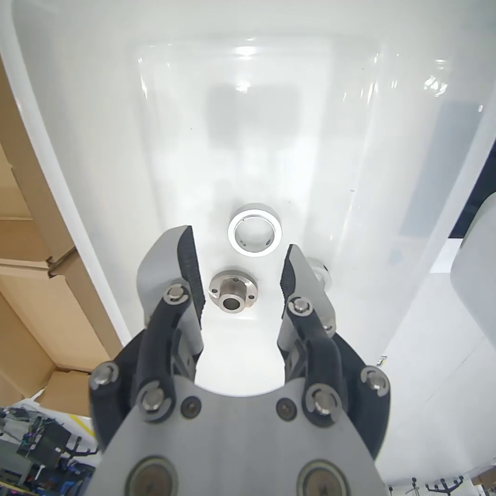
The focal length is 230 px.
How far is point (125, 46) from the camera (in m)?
0.149
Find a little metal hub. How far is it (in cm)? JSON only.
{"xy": [231, 293], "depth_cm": 23.5}
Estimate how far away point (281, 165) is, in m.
0.184
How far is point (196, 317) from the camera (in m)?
0.093
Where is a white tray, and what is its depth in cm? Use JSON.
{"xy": [274, 117], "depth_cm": 16.6}
